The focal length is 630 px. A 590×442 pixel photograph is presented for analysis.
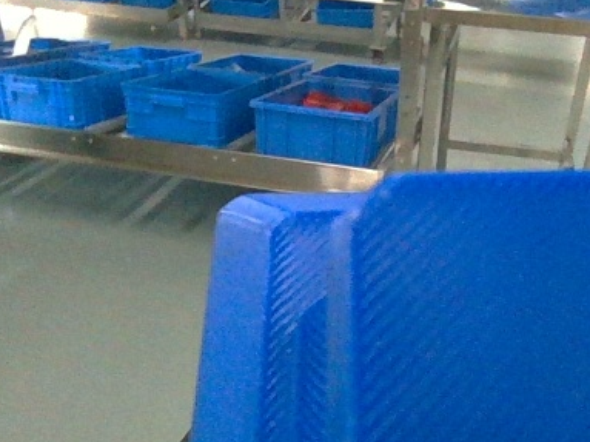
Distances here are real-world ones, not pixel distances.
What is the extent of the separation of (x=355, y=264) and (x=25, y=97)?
213.7 centimetres

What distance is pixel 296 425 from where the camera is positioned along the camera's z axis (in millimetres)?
72

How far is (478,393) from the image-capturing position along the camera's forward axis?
0.060 metres

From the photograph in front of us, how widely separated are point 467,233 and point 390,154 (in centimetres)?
183.5

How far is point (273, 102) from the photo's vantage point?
1910 millimetres

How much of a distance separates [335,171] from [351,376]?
1702 millimetres

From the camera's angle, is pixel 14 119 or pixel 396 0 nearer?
pixel 396 0

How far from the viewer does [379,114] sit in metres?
1.746

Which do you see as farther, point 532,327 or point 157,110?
point 157,110

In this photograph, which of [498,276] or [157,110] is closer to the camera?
[498,276]

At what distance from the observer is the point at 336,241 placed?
0.068 metres

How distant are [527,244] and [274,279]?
0.113ft

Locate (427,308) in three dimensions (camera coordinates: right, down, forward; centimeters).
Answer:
(1.4, 0.9, 6.3)

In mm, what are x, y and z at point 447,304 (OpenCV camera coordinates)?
(16, 9, 63)

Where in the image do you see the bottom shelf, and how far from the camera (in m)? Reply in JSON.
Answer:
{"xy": [136, 145], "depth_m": 1.925}

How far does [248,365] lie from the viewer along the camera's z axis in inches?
3.12

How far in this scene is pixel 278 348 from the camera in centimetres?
7.9

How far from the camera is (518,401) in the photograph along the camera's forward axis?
0.193 ft
